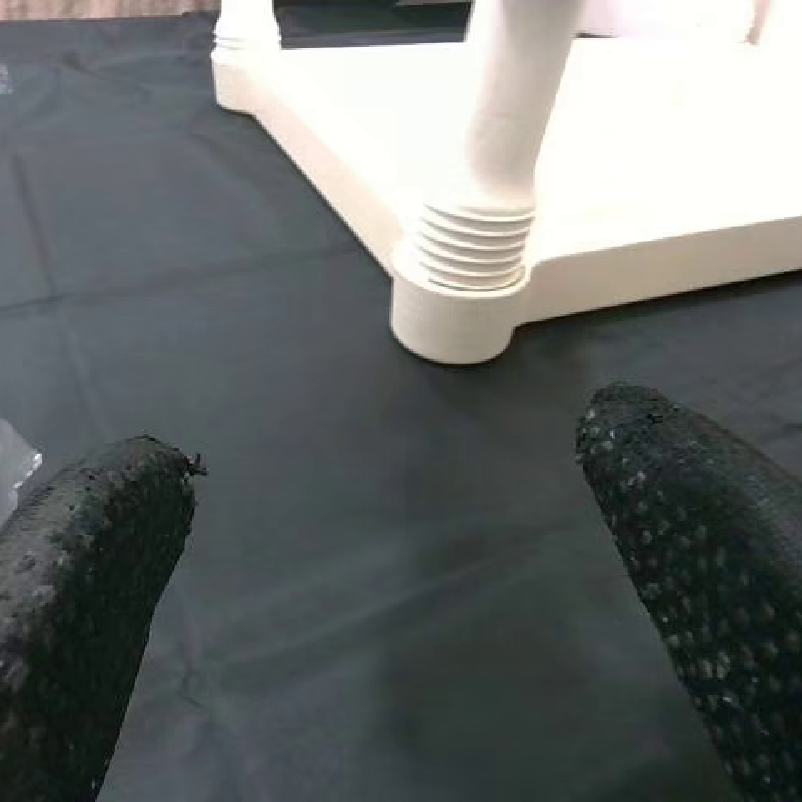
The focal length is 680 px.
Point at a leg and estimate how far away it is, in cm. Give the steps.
Pixel: (248, 32)
Endpoints: (213, 55), (271, 55)
Size in the image = 271 − 213 = 58 px
Actual size ≈ 4.1 cm
Distance from the camera = focal length × actual size / size in the image = 680 × 4.1 / 58 = 48.1 cm
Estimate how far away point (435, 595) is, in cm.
19.7
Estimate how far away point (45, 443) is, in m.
0.233
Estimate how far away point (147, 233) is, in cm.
34.7
